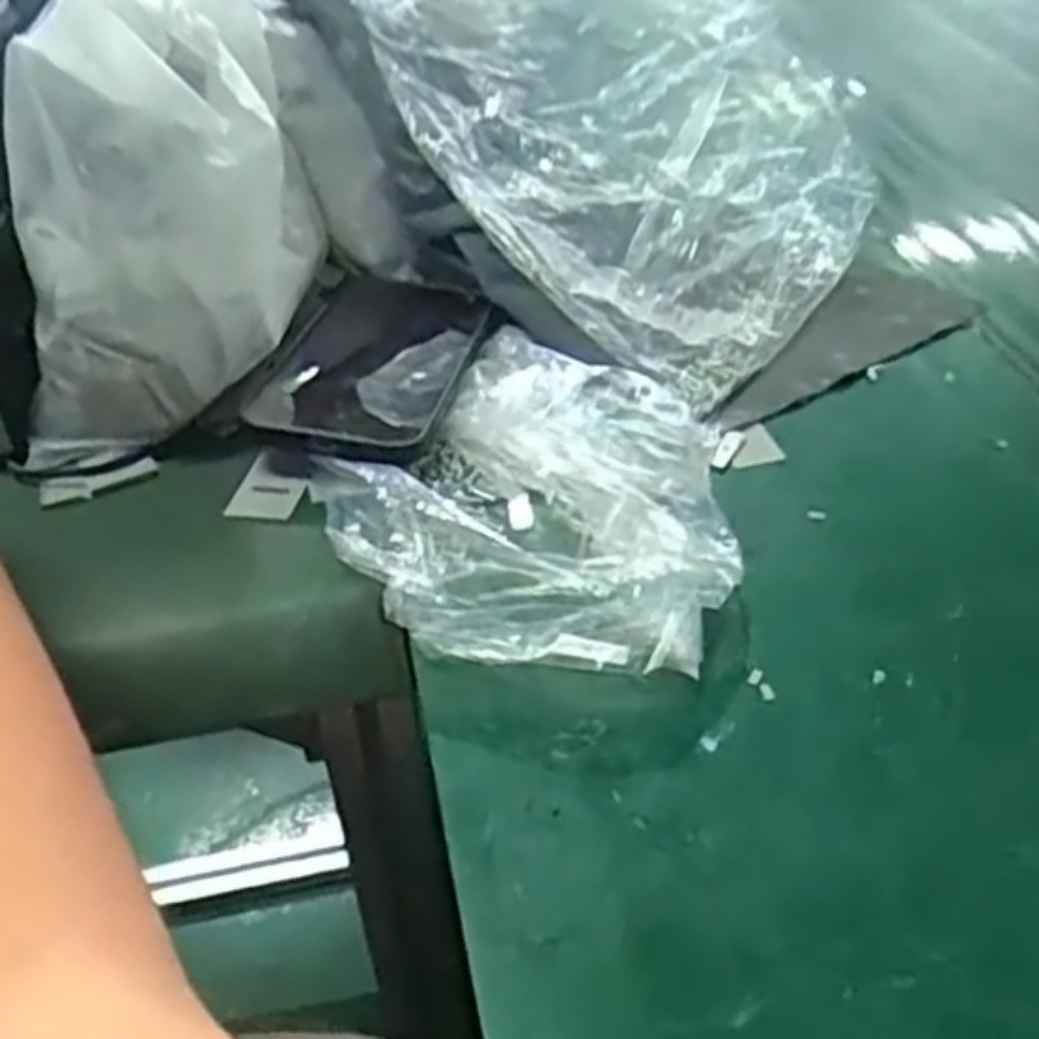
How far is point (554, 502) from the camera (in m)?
0.385
